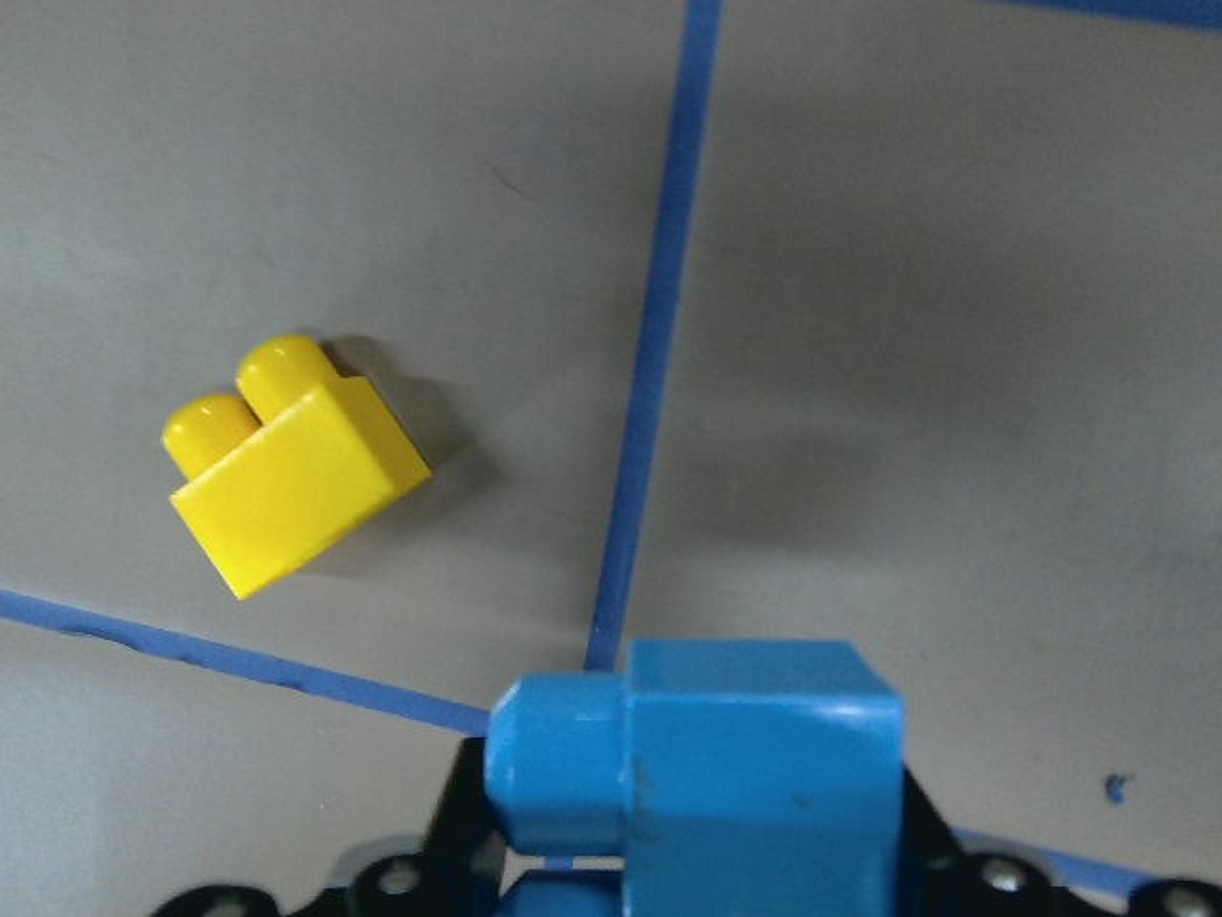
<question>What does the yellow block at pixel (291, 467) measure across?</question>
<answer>about 6.7 centimetres</answer>
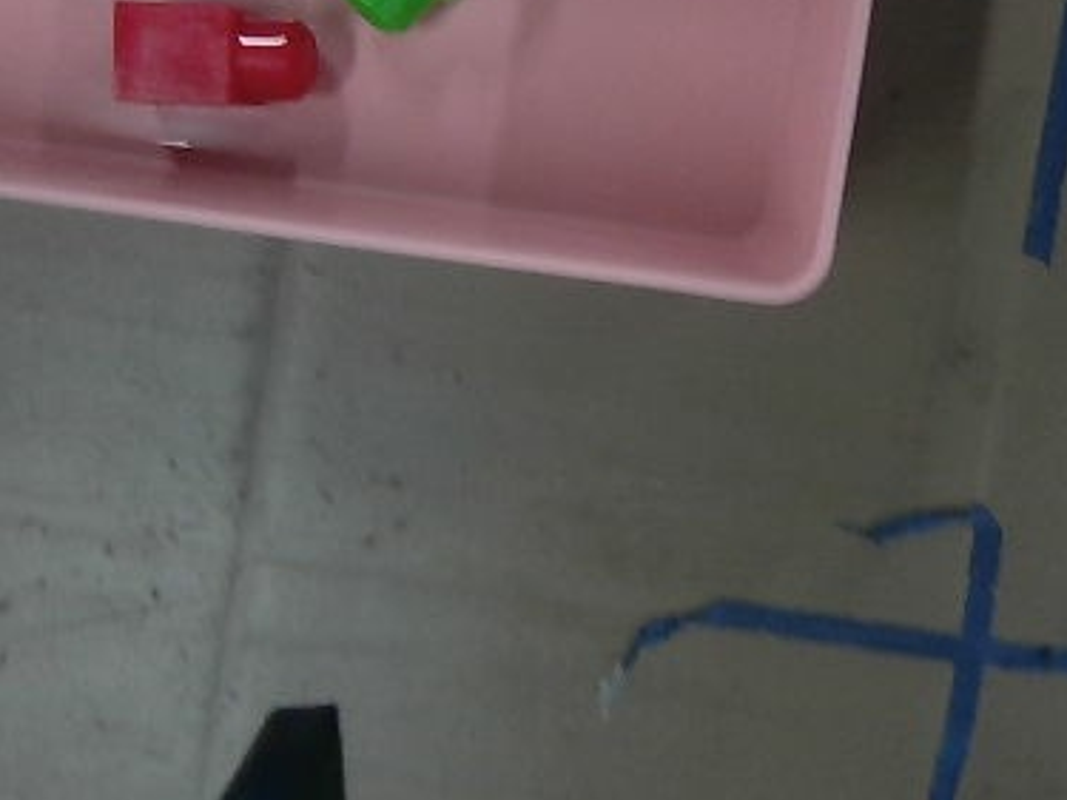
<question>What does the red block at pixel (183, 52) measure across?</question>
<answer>about 3.0 centimetres</answer>
